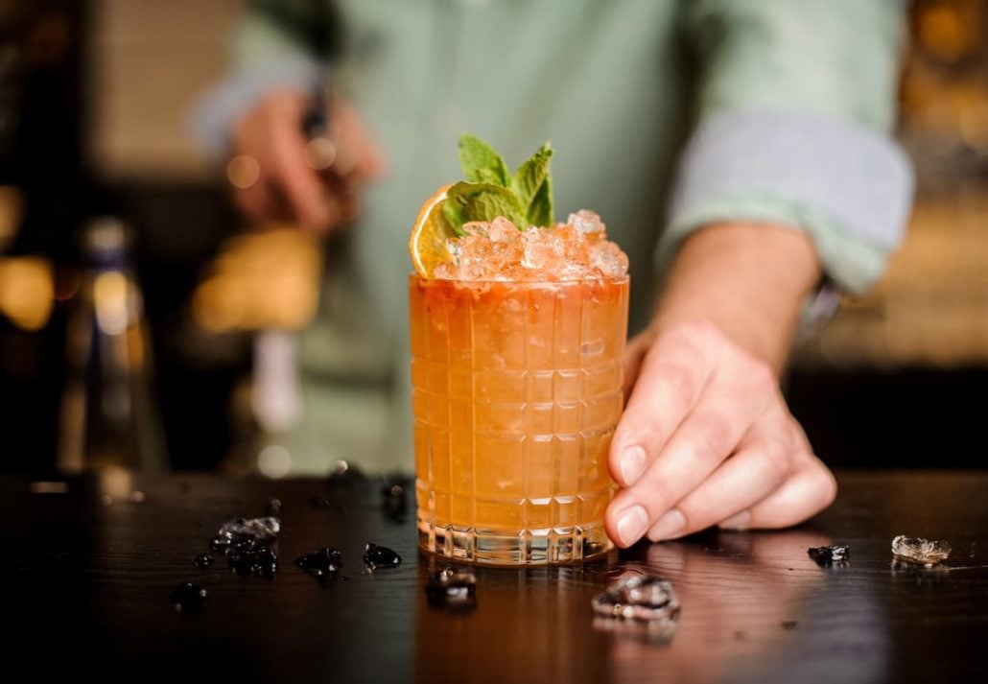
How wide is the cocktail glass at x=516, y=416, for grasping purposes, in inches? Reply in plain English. Somewhere near 3.2 in.
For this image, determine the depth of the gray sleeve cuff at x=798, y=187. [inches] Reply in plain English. That's 34.2 in.
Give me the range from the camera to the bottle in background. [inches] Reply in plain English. 39.6 in or so.
